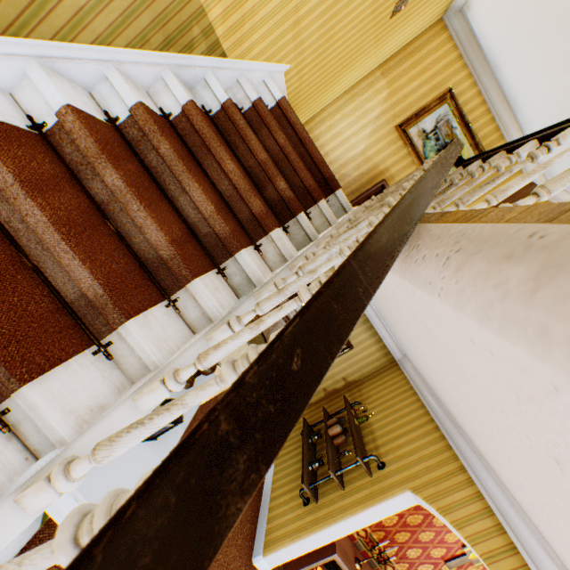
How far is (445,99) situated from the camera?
4.65 meters

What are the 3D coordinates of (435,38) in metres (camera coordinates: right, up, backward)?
(2.39, 3.90, -4.51)

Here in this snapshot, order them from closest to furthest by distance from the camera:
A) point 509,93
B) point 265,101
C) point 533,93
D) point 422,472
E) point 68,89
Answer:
point 68,89 < point 265,101 < point 422,472 < point 533,93 < point 509,93

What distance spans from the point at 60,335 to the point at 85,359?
0.48ft

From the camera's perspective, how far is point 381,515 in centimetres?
346

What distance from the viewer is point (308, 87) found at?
12.3 feet

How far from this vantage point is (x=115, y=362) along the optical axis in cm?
139

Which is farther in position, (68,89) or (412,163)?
(412,163)

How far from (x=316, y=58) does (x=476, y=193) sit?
2496 mm

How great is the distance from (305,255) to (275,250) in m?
0.30

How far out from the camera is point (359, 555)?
14.5 feet

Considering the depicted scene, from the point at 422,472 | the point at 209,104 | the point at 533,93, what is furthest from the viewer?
the point at 533,93

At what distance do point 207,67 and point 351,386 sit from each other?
556 centimetres

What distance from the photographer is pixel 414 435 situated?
3949mm

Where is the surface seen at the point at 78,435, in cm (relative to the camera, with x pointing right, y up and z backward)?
(-78, -57, -107)

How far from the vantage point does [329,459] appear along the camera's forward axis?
3990 mm

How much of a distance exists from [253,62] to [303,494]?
17.1 feet

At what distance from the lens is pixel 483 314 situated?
614 millimetres

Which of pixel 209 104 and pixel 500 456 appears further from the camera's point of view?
pixel 209 104

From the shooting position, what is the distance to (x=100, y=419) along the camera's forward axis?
110cm

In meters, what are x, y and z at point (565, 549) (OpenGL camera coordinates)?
(1.48, -1.40, -1.50)

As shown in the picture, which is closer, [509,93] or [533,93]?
[533,93]

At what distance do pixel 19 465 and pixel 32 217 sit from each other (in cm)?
98
